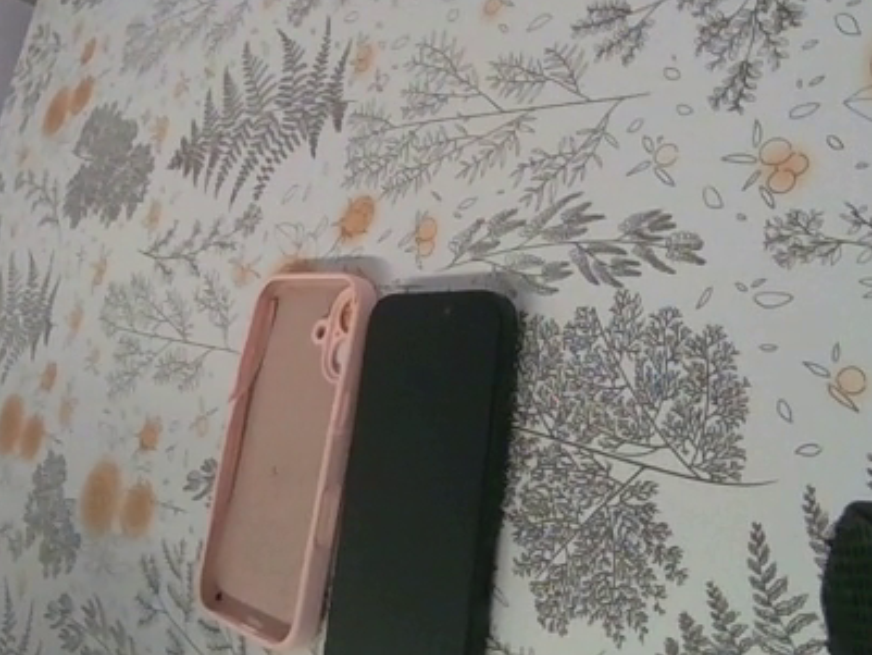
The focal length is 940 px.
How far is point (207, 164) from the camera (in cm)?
52.6
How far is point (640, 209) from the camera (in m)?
0.310
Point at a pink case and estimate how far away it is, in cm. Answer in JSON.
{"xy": [266, 564], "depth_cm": 39.2}
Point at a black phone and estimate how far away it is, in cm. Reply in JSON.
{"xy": [431, 425], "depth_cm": 33.9}
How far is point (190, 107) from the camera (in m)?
0.559
